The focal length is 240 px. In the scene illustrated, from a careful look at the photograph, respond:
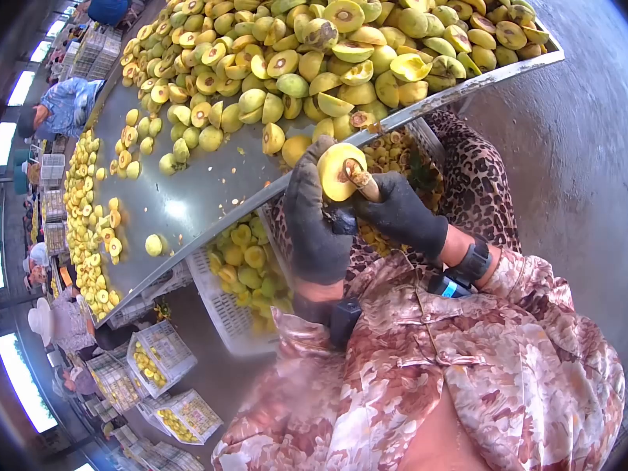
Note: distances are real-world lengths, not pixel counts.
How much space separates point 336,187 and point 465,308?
0.20m

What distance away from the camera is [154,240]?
58.9 centimetres

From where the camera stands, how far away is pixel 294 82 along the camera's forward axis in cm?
35.5

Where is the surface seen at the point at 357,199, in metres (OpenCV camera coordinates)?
(0.055, -0.045, 0.298)

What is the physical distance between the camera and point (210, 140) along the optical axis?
1.577 ft

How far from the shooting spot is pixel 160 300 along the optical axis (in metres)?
1.19

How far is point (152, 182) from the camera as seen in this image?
59.2 centimetres

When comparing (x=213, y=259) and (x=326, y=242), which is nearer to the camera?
(x=326, y=242)

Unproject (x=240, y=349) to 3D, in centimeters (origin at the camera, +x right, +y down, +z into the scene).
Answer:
(-26.0, 39.9, 75.0)

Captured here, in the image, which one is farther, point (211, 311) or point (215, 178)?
point (211, 311)

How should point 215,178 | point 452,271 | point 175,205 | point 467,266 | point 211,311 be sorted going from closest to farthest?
point 467,266 < point 452,271 < point 215,178 < point 175,205 < point 211,311

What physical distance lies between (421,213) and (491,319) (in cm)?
14.2

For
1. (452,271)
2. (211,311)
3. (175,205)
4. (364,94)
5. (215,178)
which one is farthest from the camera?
(211,311)

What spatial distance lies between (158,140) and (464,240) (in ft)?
2.59

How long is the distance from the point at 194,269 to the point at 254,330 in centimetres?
32.8

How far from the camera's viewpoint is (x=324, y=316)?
0.965 ft

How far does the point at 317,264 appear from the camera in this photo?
0.28 metres

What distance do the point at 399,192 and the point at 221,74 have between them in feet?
1.46

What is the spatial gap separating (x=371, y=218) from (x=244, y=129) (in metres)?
0.37

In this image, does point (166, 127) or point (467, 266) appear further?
point (166, 127)

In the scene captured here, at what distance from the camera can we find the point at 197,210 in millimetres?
547

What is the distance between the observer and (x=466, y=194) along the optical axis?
374 mm

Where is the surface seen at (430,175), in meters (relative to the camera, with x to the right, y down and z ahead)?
(0.321, -0.165, 0.597)
